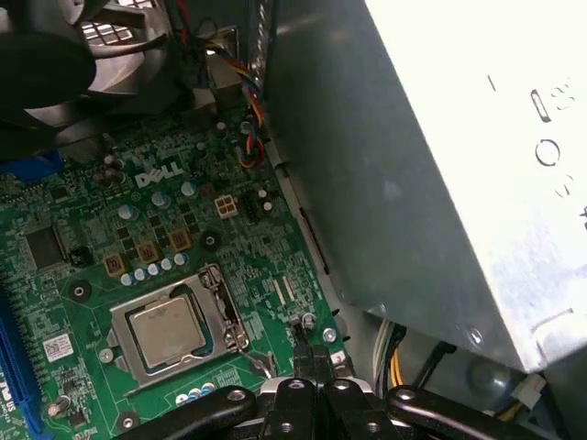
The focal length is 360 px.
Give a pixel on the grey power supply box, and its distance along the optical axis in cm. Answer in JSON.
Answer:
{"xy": [431, 166], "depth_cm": 7.9}

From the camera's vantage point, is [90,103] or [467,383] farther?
[467,383]

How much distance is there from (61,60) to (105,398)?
16.7 centimetres

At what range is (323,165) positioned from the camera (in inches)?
6.08

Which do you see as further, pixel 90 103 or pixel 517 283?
pixel 90 103

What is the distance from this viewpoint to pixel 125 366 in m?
0.193

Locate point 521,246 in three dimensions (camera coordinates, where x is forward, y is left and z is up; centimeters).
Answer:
(7.7, -4.9, -0.5)

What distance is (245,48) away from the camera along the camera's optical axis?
0.191 meters

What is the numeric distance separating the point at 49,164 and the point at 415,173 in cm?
19.1

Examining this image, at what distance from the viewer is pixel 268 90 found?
197mm

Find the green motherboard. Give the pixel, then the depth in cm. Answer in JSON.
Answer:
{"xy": [119, 247], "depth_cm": 20.0}

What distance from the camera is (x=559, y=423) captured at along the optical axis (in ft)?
0.721

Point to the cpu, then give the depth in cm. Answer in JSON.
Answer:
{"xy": [168, 329], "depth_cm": 19.3}

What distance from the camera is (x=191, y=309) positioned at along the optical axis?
197 mm

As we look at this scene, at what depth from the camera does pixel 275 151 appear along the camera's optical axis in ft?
0.749

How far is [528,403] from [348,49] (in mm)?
232

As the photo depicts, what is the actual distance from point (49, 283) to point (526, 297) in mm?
216

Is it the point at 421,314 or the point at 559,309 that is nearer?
the point at 559,309

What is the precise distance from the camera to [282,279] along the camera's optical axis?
0.210m

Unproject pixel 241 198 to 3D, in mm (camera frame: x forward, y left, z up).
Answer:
(209, 30, 15)
